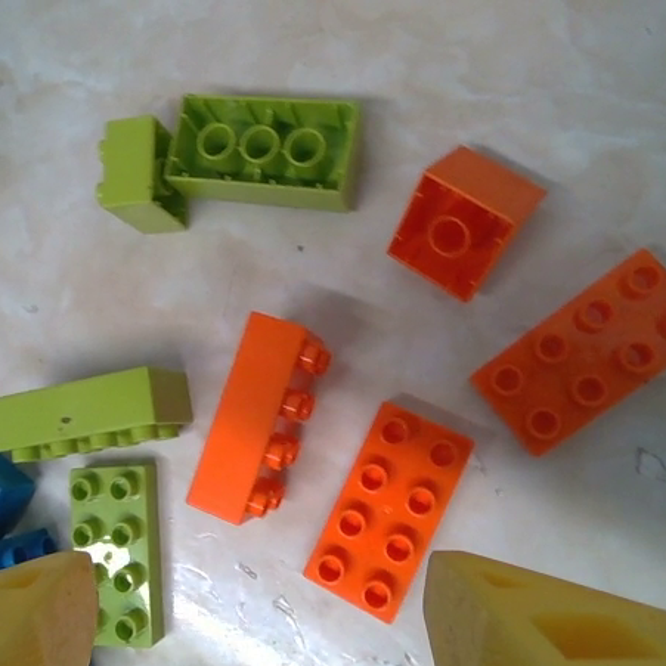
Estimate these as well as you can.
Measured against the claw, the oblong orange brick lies right.
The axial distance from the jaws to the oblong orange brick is 75 mm.
